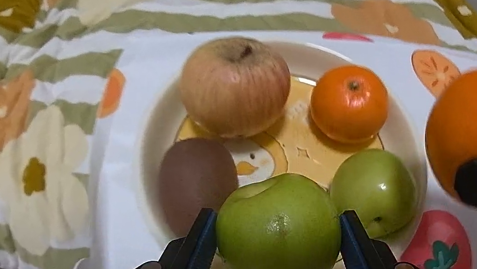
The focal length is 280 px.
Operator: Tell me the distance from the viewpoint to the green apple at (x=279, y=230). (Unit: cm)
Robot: Roughly 9.5 cm
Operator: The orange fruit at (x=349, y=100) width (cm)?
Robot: Roughly 5.7 cm
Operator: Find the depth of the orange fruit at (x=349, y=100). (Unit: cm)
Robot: Roughly 18.3 cm
